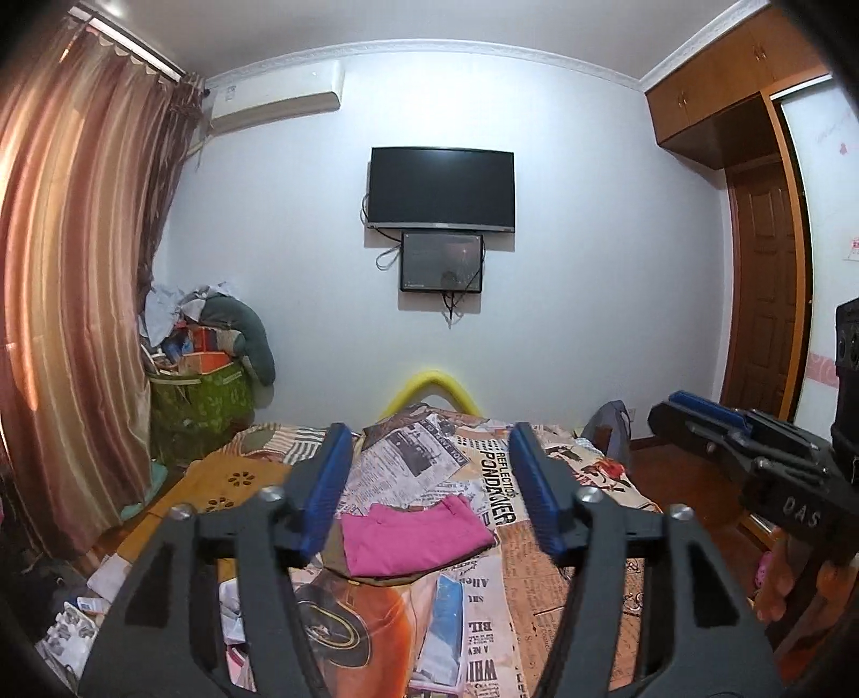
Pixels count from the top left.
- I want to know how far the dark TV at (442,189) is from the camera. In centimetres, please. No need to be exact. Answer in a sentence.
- Looking through the camera, the dark TV at (442,189) is about 148 cm away.
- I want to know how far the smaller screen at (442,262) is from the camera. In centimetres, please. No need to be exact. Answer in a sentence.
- Looking through the camera, the smaller screen at (442,262) is about 154 cm away.
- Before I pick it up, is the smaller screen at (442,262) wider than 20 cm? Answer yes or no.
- Yes.
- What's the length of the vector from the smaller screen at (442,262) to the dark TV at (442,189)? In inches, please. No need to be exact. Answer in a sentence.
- Between the smaller screen at (442,262) and the dark TV at (442,189), the distance is 14 in.
